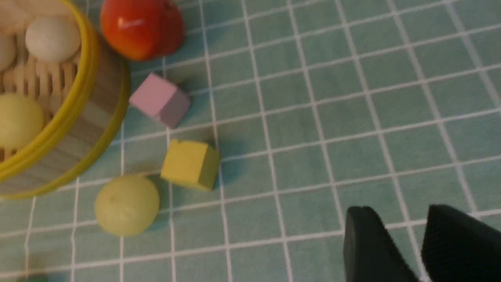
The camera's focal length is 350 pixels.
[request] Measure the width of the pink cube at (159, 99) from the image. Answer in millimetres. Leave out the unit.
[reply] 48
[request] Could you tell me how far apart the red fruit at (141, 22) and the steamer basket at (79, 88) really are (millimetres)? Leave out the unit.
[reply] 81
